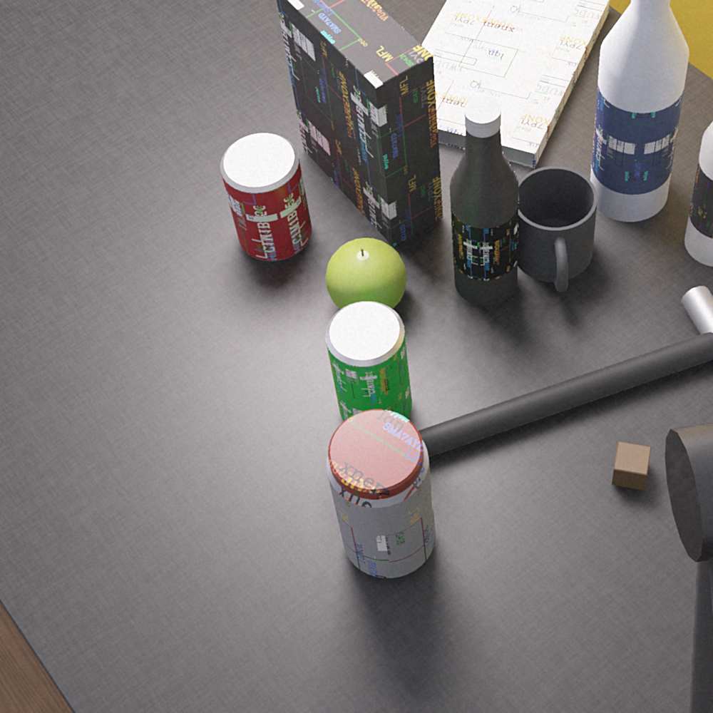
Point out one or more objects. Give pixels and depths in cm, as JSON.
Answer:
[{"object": "bottle", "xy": [484, 210], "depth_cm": 114.9}, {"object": "mug", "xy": [555, 208], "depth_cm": 129.5}]

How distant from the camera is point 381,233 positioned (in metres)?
1.32

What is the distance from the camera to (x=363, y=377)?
1109 mm

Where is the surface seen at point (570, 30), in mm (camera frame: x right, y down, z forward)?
(228, -348, 1426)

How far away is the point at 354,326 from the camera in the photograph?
111.4 centimetres

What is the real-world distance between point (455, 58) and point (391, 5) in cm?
13.6

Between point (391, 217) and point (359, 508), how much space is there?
0.36 meters

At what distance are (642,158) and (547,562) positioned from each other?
0.39 meters

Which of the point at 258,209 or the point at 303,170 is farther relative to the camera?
the point at 303,170

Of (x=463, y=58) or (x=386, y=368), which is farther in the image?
(x=463, y=58)

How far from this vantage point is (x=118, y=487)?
119.0cm

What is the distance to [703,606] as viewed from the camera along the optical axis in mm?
692

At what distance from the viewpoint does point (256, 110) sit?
143.4 cm

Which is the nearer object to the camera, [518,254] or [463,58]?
[518,254]

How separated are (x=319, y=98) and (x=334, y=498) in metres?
0.42

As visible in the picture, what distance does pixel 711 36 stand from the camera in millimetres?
1688

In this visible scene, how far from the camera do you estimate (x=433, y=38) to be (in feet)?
4.72

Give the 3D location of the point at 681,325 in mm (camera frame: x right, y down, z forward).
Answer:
(299, -29, 1231)
